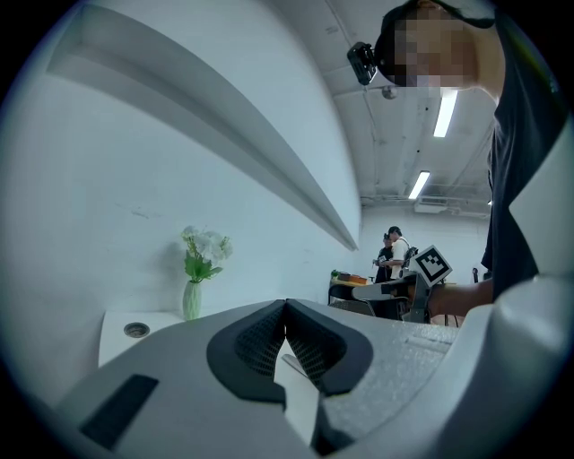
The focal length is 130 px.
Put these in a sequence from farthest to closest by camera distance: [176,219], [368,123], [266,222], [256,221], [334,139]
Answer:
[368,123], [334,139], [266,222], [256,221], [176,219]

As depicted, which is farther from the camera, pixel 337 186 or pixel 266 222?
pixel 337 186

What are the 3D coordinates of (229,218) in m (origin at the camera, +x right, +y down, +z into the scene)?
(-0.231, -0.050, 0.523)

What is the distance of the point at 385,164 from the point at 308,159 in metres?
3.152

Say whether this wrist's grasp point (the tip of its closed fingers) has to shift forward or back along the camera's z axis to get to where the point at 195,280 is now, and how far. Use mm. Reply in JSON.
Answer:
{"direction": "forward", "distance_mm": 221}

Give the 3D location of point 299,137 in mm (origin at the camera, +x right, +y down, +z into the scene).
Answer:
(68, -497, 637)

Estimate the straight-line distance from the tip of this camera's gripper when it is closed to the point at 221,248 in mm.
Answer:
283

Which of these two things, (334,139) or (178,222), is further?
(334,139)

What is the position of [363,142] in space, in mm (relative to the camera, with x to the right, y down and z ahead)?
(1486, -1706, 2121)

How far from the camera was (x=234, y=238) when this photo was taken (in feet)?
1.797

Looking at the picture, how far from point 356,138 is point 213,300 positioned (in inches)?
119.45

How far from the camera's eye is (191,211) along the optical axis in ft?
1.303

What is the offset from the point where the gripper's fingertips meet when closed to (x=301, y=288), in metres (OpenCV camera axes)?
(0.124, 0.440, 0.988)

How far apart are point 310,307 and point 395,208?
207.01 inches

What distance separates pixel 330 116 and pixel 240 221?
5.055 ft

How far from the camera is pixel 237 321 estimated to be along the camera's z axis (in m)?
0.071

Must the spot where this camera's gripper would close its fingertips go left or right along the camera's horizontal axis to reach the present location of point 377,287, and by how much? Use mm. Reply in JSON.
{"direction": "right", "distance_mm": 163}

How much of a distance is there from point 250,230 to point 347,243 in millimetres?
2889

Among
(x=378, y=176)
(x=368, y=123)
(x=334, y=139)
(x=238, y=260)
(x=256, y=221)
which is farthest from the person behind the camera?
(x=378, y=176)

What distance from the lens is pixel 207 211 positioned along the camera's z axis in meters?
0.446

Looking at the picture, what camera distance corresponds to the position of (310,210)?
1.188 m

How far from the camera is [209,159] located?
43.1cm

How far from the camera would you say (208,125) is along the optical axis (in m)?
0.402

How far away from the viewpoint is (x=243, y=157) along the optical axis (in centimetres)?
56.1

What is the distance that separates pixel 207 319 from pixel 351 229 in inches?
98.32

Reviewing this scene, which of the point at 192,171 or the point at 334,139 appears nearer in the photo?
the point at 192,171

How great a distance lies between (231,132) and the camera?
0.492 m
